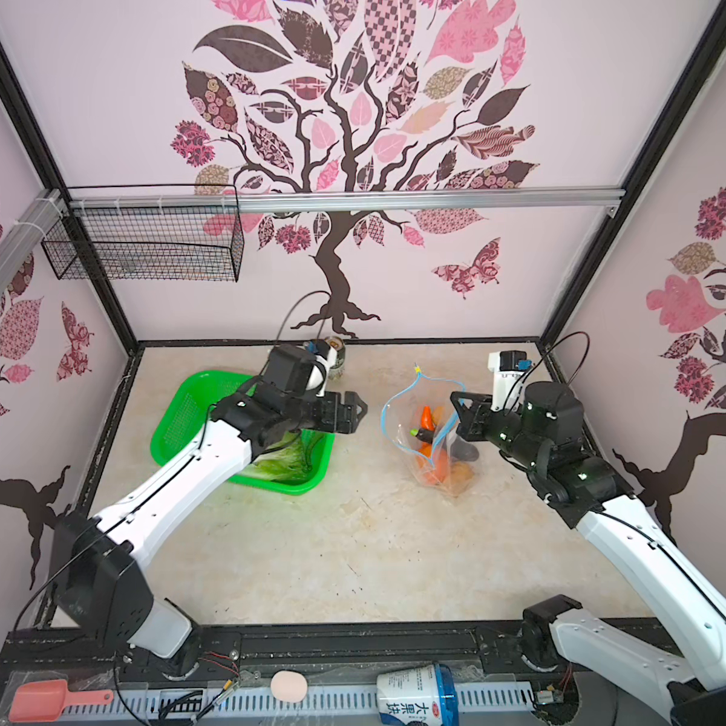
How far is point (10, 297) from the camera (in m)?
0.801
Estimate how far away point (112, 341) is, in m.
1.207
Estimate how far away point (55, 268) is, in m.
0.866
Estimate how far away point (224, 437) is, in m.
0.533
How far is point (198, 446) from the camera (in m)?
0.518
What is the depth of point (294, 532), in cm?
90.4
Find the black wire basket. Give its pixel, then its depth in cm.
(97, 234), 96.5 cm
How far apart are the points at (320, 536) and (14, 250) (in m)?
0.771
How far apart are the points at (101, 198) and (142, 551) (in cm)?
80.4
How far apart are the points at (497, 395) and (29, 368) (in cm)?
85.8
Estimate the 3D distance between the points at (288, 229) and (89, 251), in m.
0.456
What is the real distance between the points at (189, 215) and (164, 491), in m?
0.677
